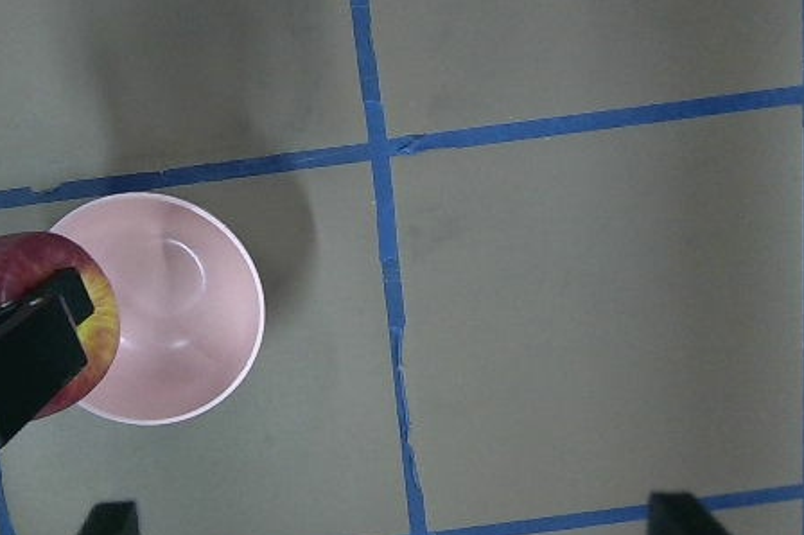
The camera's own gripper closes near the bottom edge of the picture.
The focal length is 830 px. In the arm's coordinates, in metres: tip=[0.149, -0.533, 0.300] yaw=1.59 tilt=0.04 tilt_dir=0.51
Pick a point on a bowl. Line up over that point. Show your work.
Bowl: pixel (185, 277)
Going straight down, the gripper lands at: (341, 244)
Gap right in the picture ~ -0.086 m
Gap up in the picture ~ -0.017 m
Picture right, in the arm's axes = (cos(yaw), sin(yaw)) = (cos(1.59), sin(1.59)) = (-0.019, 1.000)
Picture up, in the arm's axes = (-sin(yaw), cos(yaw)) = (-1.000, -0.019)
Move = gap right * picture right + gap up * picture up = -0.086 * (-0.019, 1.000) + (-0.017) * (-1.000, -0.019) = (0.019, -0.086) m
Goal = tip + move = (0.149, -0.533) + (0.019, -0.086) = (0.168, -0.619) m
Distance to move = sqrt(0.019**2 + (-0.086)**2) = 0.088 m
Lined up before moving (within 0.02 m)? 0.088 >= 0.02, so no
